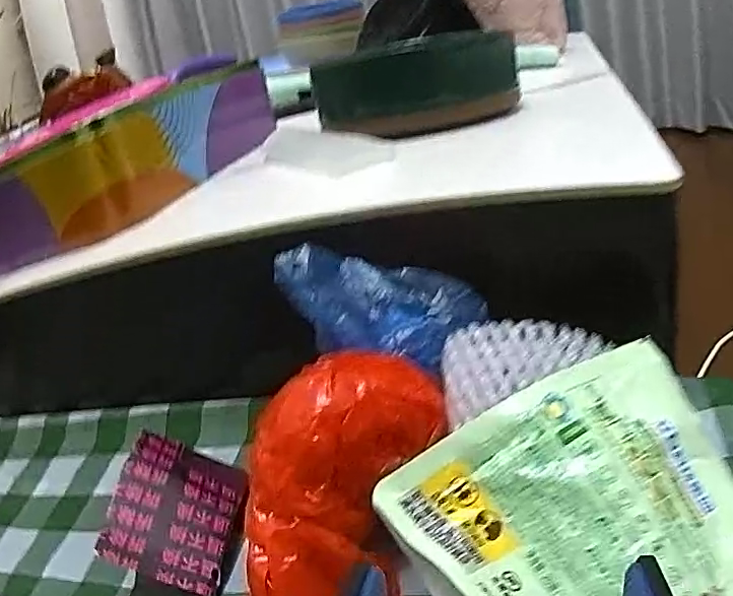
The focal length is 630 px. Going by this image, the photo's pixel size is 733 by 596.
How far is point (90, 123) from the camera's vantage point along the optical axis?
34.3 cm

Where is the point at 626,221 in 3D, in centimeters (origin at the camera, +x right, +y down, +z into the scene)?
(10.3, -3.4, 23.7)

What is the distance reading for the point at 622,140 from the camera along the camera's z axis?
0.293 m

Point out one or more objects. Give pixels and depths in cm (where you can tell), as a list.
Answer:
- white foam net (520, 365)
- crumpled red plastic bag (332, 471): 18.7 cm
- green snack pouch (576, 522): 16.8 cm
- blue plastic bag (383, 304): 24.9 cm

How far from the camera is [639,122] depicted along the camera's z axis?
1.070 ft

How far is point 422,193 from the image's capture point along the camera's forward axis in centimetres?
26.8

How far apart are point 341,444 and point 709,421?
0.160 meters

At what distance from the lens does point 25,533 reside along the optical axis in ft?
0.967

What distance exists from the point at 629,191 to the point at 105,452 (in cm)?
31.3

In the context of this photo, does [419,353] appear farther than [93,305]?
No

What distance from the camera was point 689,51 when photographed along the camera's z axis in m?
1.741

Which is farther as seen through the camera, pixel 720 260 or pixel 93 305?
pixel 720 260

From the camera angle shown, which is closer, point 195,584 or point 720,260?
point 195,584

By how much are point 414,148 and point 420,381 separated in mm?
181

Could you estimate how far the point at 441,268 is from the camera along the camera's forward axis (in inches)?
10.59

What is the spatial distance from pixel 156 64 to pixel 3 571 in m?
2.262

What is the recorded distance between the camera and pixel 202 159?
1.418ft

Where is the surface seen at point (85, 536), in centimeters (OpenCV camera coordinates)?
(-14.9, 11.0, 27.9)
